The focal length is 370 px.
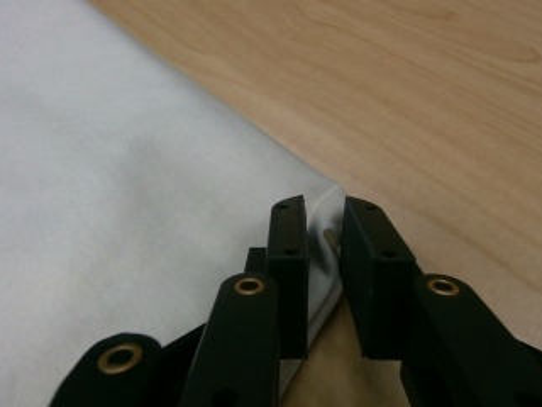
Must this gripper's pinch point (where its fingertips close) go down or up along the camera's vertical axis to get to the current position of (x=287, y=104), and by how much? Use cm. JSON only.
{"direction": "up", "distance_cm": 4.6}

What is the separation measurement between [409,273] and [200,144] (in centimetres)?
7.4

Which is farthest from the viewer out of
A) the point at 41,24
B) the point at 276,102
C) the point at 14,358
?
the point at 41,24

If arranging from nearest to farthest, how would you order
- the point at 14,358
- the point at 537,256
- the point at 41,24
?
the point at 14,358 < the point at 537,256 < the point at 41,24

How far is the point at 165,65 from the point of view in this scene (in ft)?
0.50

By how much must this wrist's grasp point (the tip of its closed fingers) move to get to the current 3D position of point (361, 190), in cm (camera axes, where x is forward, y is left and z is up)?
(1.3, -1.7, 1.1)

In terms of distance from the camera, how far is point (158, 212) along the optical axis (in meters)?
0.10

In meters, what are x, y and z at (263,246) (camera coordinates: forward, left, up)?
(0.093, 0.002, -0.011)

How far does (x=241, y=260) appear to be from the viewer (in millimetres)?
91

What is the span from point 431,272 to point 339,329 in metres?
0.04

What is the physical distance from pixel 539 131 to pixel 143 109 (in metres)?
0.15

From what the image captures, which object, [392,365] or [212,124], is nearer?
[392,365]

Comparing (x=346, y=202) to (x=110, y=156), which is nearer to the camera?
(x=346, y=202)

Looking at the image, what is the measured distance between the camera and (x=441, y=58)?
153 mm

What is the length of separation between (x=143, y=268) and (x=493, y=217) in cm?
10.7

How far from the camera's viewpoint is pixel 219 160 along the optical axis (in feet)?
0.36

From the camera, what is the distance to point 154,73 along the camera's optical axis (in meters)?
0.14

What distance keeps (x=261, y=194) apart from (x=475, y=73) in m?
0.11

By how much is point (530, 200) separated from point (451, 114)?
0.04 meters

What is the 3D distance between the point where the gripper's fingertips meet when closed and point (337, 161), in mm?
30

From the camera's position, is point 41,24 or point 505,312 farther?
point 41,24

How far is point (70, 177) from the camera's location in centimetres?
11.2

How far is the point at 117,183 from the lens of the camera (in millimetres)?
107

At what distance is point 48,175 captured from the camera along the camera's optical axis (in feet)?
0.38

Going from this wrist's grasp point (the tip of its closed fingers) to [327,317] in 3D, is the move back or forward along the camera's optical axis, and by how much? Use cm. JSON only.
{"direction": "back", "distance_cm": 2.4}

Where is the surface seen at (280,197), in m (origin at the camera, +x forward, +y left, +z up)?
(0.098, -0.003, 0.002)

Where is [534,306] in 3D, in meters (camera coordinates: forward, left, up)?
(0.102, -0.076, -0.030)
